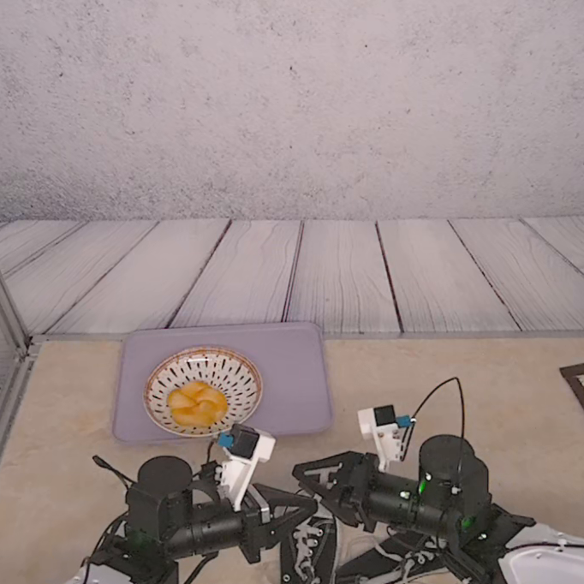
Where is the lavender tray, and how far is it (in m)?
(238, 377), 1.152 m
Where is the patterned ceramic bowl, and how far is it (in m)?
(193, 390), 1.097 m
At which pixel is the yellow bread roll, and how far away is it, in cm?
(193, 404), 108.2 cm
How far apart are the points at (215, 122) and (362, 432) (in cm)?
51.2
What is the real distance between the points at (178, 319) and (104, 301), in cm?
14.0
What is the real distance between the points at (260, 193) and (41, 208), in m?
0.36
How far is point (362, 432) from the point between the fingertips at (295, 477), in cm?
9.9
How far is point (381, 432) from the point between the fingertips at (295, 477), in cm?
11.8
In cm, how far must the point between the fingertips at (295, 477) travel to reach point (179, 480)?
17.5
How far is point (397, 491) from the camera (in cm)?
72.2
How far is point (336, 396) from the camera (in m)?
1.14
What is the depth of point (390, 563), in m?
0.91
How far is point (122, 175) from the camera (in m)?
1.02
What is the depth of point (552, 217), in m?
1.07
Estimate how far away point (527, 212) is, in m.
1.07
